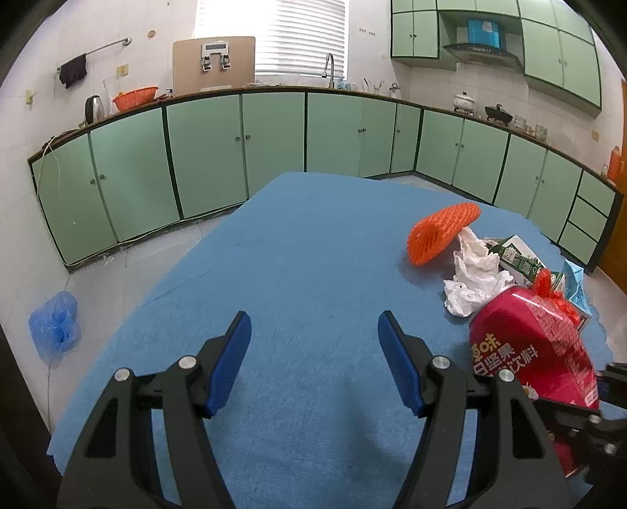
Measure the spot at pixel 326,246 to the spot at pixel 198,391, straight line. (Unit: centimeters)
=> 21.6 centimeters
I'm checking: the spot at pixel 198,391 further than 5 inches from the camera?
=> no
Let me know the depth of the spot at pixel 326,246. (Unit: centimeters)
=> 26.4 centimeters
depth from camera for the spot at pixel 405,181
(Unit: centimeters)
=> 202.0 centimeters
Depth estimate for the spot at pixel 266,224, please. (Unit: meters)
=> 0.303 meters
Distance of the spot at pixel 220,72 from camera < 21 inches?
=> no
